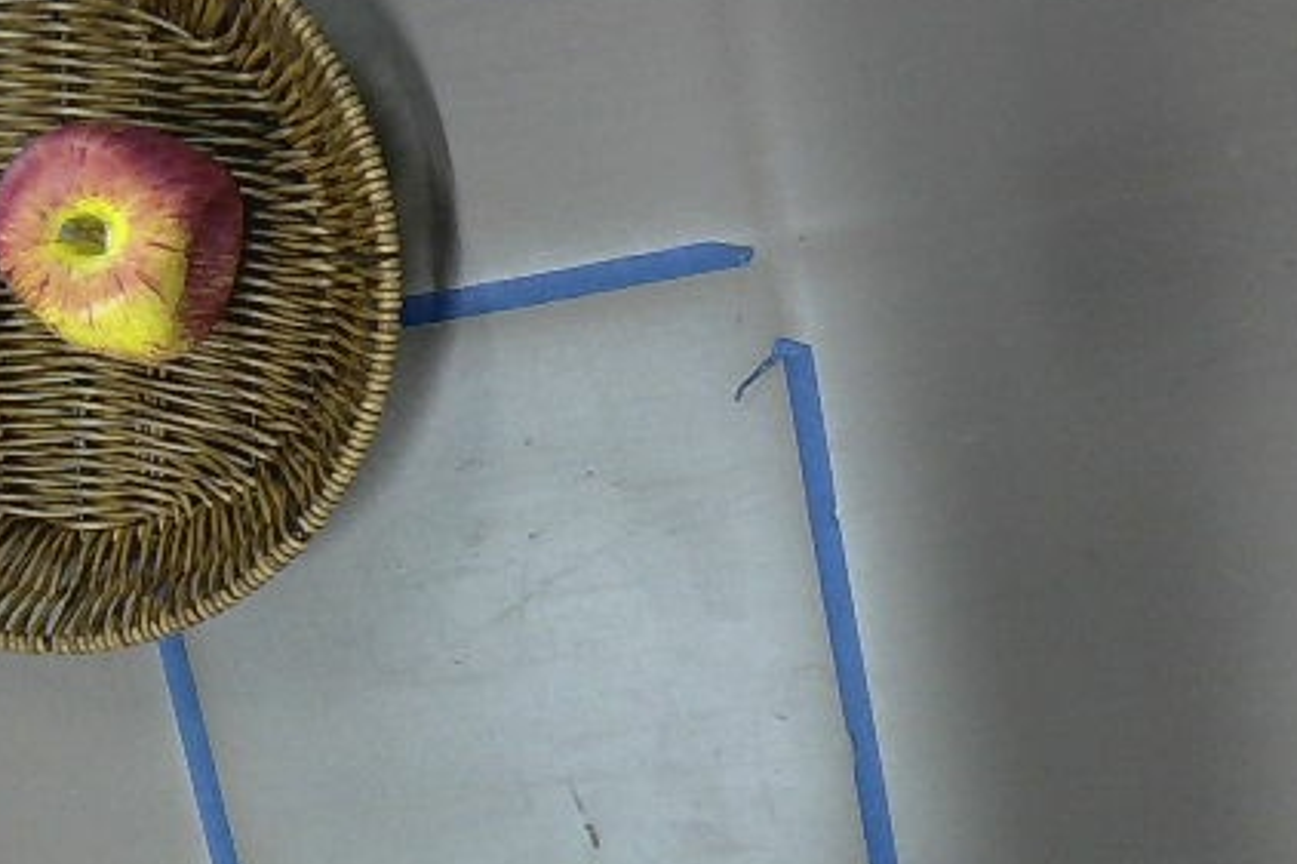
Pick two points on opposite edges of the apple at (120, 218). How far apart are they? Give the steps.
Physical size ≈ 6.7 cm
Edge pixels: (78, 346), (150, 130)
Size in the image = √((150 − 78)² + (346 − 130)²) = 228 px
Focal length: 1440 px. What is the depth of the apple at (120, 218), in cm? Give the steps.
Distance from the camera = focal length × physical size / size in the image = 1440 × 6.7 / 228 = 42.3 cm
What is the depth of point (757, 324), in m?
0.473
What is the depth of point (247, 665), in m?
0.507
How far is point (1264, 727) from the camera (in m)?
0.488
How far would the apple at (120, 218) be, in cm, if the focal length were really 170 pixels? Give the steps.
Distance from the camera = focal length × physical size / size in the image = 170 × 6.7 / 228 = 5.0 cm
